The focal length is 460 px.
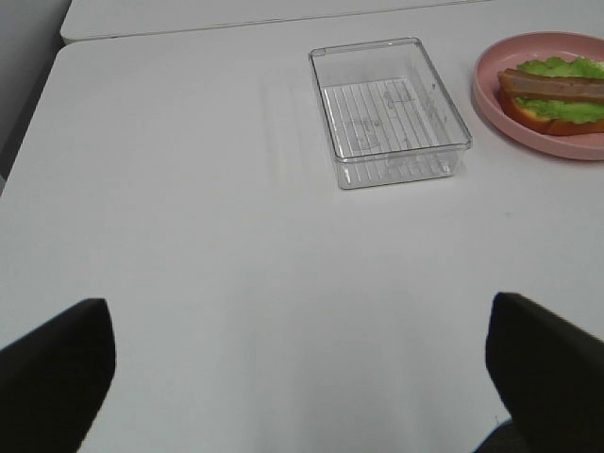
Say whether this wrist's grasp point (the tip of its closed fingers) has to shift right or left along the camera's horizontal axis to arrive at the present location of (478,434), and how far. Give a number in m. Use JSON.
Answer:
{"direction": "right", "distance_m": 0.120}

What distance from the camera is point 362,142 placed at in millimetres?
515

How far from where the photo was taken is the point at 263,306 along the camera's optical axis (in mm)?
389

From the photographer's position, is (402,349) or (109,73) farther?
(109,73)

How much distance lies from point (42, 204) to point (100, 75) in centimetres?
22.3

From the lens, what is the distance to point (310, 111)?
55.3 cm

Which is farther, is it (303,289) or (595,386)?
(303,289)

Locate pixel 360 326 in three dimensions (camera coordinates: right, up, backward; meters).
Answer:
(0.048, -0.096, -0.374)

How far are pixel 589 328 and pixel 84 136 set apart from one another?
20.96 inches

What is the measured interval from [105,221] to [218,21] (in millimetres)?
382

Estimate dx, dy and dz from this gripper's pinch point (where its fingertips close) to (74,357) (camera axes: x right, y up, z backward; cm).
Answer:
(-4.8, -0.1, 2.0)

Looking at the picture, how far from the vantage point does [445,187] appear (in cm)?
46.9

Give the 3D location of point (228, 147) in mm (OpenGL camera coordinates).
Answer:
(-79, 65, -518)

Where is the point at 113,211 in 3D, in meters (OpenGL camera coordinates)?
(-0.184, -0.006, -0.463)

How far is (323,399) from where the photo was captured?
33.7 centimetres

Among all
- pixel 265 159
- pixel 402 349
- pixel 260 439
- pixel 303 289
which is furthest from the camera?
pixel 265 159

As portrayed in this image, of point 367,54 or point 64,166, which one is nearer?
point 64,166

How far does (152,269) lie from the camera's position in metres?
0.417

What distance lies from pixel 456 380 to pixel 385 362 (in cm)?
5.1

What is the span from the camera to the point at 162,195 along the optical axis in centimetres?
47.5

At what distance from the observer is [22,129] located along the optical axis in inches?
24.24

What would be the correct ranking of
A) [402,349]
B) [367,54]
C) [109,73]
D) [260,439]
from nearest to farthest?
1. [260,439]
2. [402,349]
3. [367,54]
4. [109,73]

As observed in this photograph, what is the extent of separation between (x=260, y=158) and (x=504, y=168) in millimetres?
255

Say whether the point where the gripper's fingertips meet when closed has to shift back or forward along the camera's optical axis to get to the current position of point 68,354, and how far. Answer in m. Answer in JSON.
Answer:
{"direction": "back", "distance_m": 0.022}

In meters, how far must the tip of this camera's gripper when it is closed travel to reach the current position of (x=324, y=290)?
0.279

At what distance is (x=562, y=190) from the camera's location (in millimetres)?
459

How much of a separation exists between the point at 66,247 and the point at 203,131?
19.2 cm
